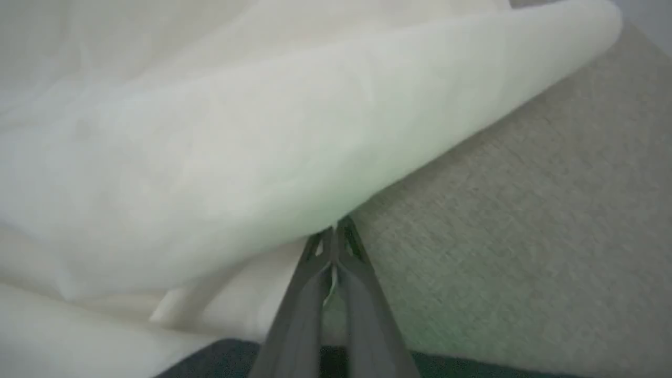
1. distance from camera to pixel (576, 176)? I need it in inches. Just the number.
4.5
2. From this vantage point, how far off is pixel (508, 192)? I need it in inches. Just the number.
4.2
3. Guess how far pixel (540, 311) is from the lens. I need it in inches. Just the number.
4.0
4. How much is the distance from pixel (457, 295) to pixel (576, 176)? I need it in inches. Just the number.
3.2
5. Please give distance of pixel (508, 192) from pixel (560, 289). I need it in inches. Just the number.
1.8
